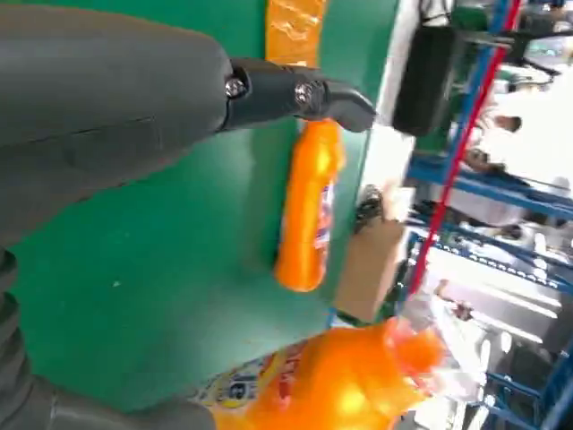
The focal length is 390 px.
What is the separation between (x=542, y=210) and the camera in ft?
7.090

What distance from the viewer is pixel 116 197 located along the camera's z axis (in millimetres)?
314

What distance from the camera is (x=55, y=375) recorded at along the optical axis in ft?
1.039

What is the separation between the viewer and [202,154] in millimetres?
392

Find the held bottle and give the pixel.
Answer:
(331, 381)
